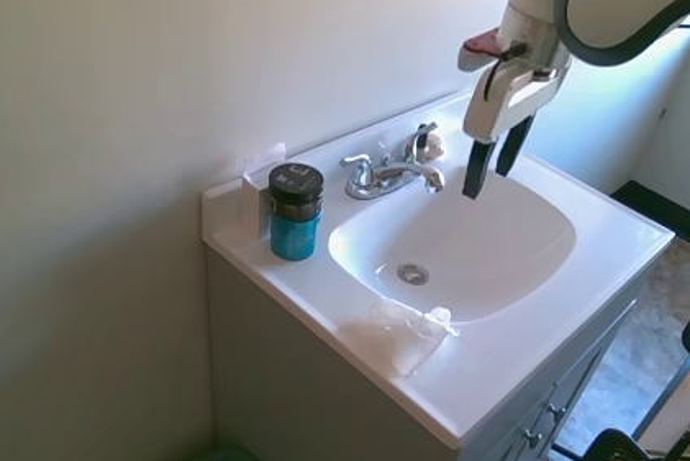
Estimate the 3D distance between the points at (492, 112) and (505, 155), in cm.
17.6
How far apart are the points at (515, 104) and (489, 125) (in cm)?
5.2
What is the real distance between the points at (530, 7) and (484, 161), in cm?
17.1
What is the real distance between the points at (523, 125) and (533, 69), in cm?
11.5
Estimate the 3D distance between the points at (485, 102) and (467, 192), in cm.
14.5
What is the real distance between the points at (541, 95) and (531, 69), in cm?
8.0
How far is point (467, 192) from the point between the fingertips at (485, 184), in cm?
4.9
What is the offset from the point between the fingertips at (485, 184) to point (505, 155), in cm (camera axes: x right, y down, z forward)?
2.7, -4.0, 0.8
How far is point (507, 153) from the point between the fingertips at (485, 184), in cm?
5.1
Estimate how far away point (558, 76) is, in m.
0.787
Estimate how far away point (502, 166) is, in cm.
85.4
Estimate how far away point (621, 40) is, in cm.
54.7
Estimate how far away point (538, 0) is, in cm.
65.3
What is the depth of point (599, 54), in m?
0.566
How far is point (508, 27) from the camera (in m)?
0.685
